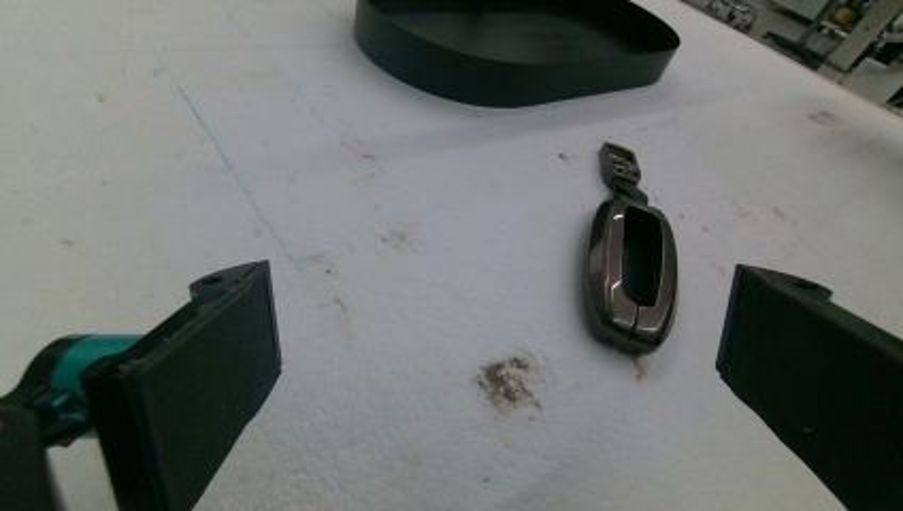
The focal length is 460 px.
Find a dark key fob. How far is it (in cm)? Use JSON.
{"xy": [631, 258], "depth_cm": 20.3}
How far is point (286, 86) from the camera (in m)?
0.255
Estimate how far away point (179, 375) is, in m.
0.061
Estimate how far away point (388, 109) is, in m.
0.263
